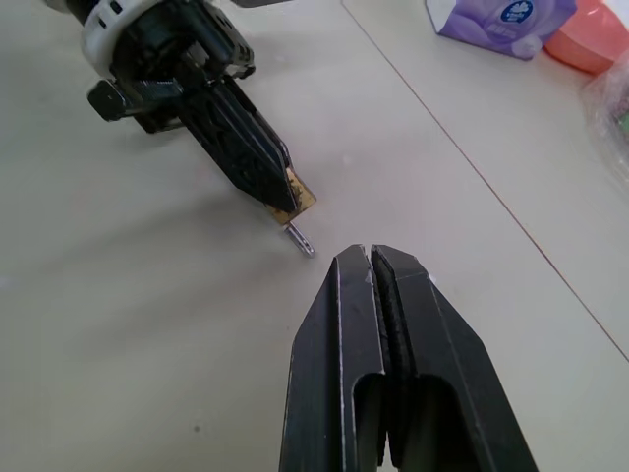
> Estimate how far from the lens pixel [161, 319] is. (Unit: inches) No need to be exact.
6in.
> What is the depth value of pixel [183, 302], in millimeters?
170mm.
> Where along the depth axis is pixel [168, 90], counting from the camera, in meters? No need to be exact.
0.16m.
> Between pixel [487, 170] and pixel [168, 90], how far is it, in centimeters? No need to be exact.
23cm.
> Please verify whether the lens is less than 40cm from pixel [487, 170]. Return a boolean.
True
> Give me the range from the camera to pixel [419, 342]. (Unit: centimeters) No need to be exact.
6cm.
